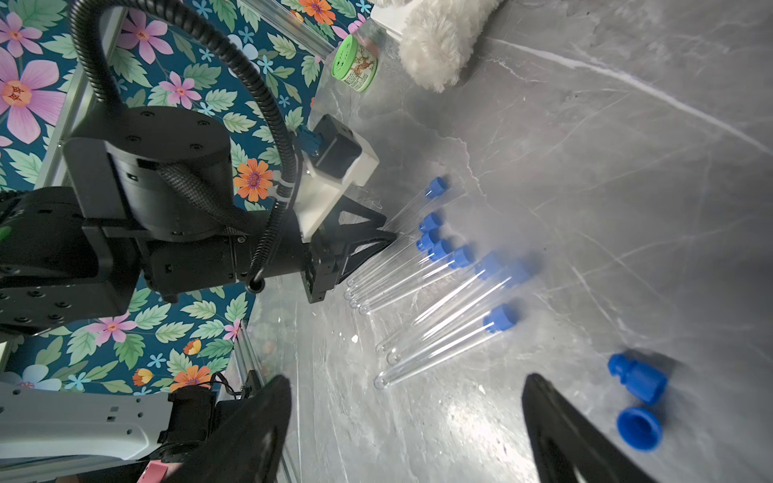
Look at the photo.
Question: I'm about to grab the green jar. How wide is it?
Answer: 0.069 meters

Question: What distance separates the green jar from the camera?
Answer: 0.436 meters

